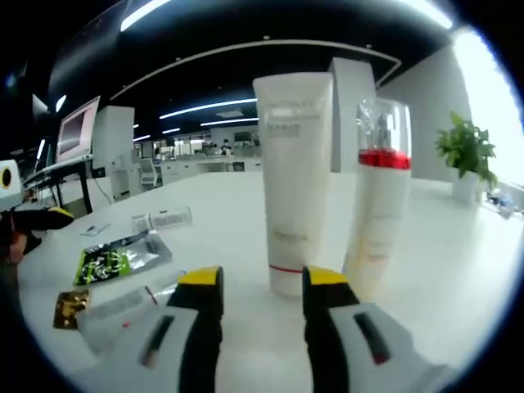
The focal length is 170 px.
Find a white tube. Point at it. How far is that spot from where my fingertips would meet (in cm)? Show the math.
Where the fingertips would meet: at (275, 264), depth ≈ 12.8 cm
White tube: at (295, 101), depth ≈ 10.4 cm
Forward = object depth − fingertip depth = 10.4 − 12.8 = -2.4 cm
Right of the fingertips ≈ 1.3 cm
Down from the fingertips ≈ -11.9 cm
Total distance = √(forward² + right² + down²) = √((-2.4)² + 1.3² + (-11.9)²) = 12.2 cm
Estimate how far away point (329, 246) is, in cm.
21.7
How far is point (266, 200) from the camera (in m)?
0.128
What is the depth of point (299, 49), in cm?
201.6
